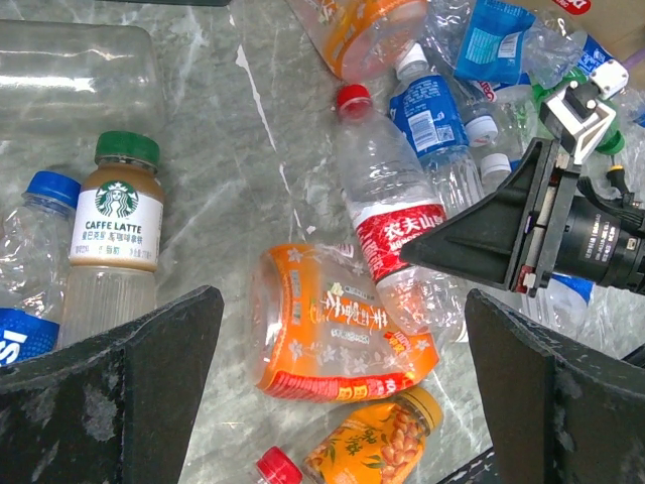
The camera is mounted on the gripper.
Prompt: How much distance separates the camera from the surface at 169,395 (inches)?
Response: I'd say 4 inches.

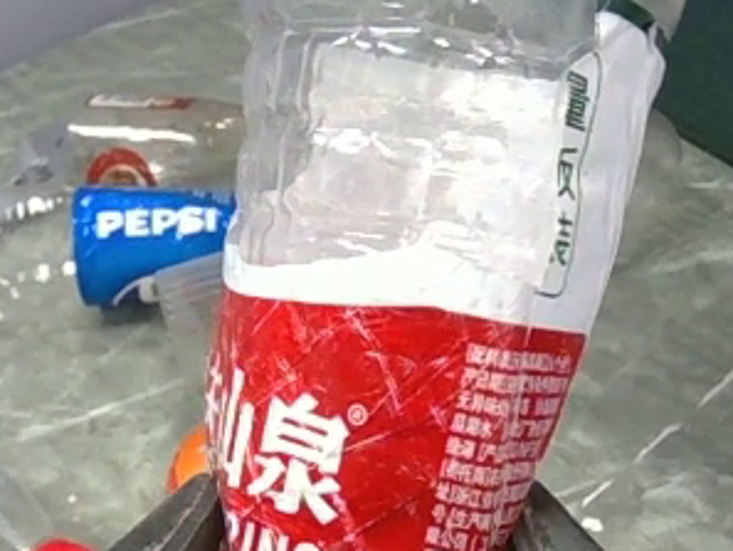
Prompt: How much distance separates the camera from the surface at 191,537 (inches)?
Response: I'd say 5 inches.

